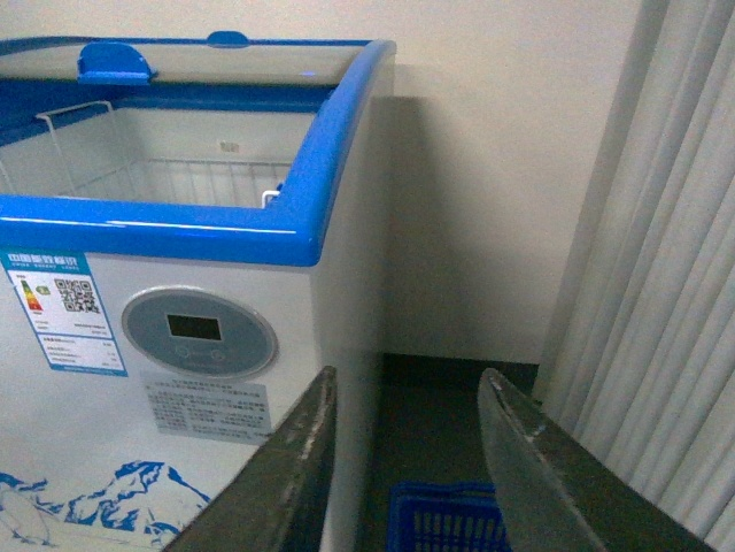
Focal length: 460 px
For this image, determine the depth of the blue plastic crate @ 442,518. 26.3 inches.
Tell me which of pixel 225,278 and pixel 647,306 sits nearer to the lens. Pixel 225,278.
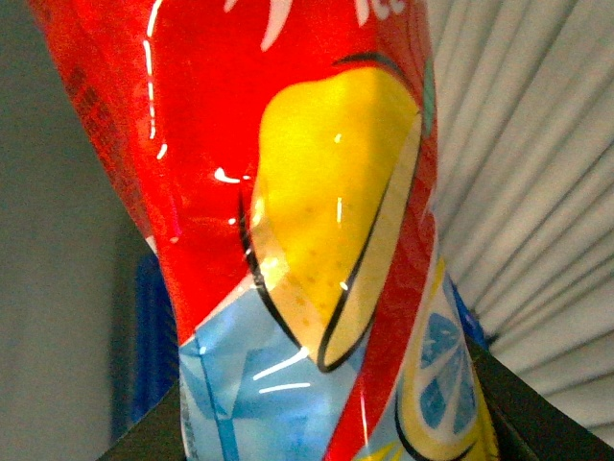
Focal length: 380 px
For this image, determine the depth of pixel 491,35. 11.3 inches.
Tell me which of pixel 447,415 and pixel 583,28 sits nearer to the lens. Pixel 447,415.
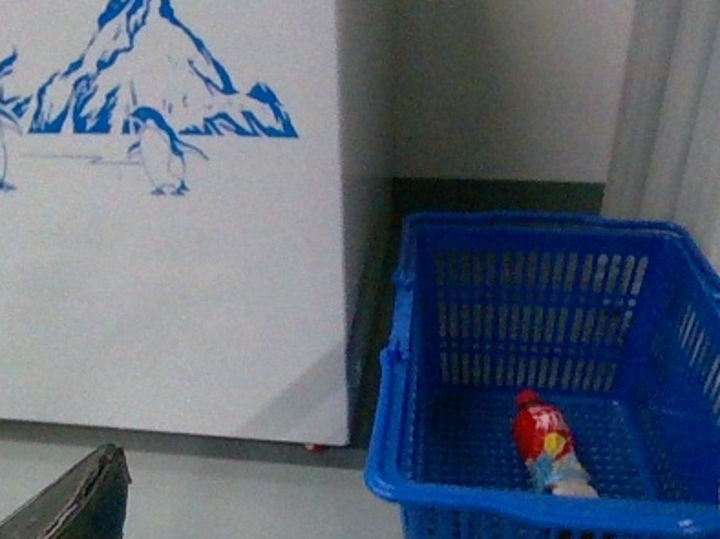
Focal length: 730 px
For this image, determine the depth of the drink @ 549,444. 30.3 inches.
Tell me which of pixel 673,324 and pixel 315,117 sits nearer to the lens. Pixel 315,117.
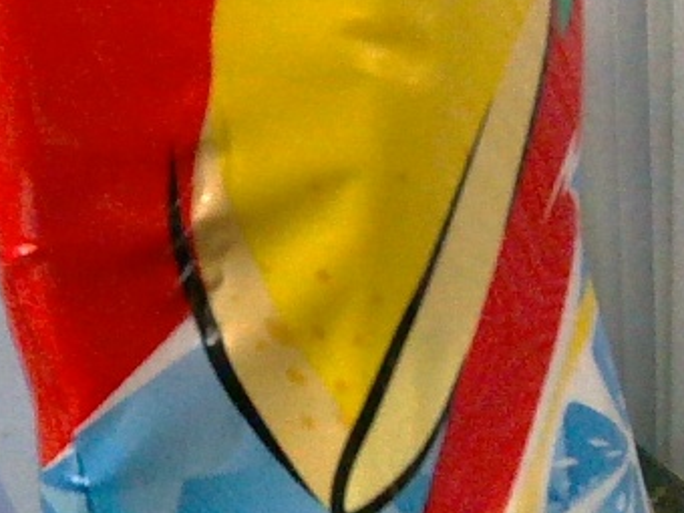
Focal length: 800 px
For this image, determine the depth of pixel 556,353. 2.7 inches.
